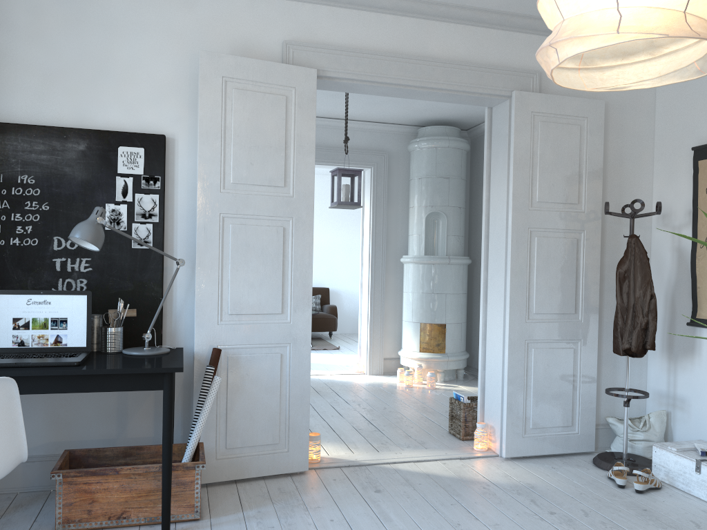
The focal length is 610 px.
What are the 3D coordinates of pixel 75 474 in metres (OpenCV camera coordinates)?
(-1.23, 0.88, 2.72)

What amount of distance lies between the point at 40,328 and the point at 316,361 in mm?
5045

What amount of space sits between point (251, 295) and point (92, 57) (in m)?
1.53

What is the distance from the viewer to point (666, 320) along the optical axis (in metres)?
4.11

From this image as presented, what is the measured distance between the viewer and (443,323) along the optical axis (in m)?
6.45

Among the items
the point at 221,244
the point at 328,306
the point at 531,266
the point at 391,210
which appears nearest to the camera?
the point at 221,244

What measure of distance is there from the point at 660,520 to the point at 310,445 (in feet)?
6.30

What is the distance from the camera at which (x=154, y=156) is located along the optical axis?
331 centimetres

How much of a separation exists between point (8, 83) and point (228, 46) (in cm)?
116

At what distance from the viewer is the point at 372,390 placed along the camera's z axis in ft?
19.6

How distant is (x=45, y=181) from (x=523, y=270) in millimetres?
2806

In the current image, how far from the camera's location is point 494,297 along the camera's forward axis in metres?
4.09

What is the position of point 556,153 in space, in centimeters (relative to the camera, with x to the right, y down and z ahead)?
(131, -79, 394)

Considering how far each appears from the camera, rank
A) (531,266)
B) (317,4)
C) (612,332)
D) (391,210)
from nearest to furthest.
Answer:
(317,4) → (531,266) → (612,332) → (391,210)

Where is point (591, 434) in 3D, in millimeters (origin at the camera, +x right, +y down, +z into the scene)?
(1577, 1049, 4060)

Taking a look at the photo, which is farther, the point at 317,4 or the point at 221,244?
the point at 317,4

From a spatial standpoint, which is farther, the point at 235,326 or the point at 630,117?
the point at 630,117

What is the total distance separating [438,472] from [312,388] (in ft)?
8.35

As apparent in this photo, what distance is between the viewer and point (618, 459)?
3.88 metres

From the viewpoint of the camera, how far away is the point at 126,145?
3.27m

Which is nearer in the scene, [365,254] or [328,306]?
[365,254]

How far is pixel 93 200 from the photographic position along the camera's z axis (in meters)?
3.23

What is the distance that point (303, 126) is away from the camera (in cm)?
350
